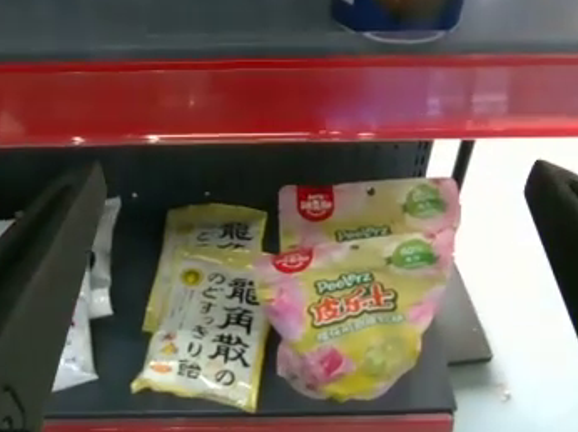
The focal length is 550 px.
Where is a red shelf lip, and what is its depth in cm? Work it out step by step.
Position in the image: (403, 97)
Endpoints: (187, 61), (188, 143)
Size in the image = sqrt((188 - 187)**2 + (143 - 61)**2) = 82 px
Physical size ~ 3.9 cm
Distance = focal length * physical size / size in the image = 550 * 3.9 / 82 = 26.2 cm
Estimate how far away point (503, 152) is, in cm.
164.9
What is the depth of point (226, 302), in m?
0.641
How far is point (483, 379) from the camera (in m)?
1.189
